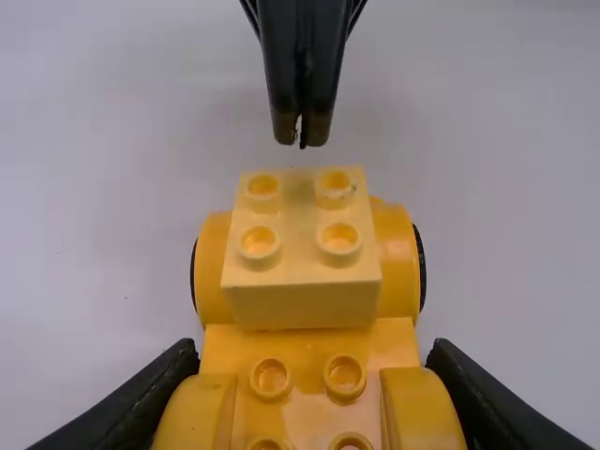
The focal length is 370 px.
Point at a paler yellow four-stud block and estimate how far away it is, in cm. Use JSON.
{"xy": [303, 307], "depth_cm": 7.8}
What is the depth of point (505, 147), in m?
0.155
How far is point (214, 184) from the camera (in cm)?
14.8
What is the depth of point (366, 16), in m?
0.241
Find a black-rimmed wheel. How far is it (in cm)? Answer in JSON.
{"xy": [418, 266], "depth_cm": 8.8}
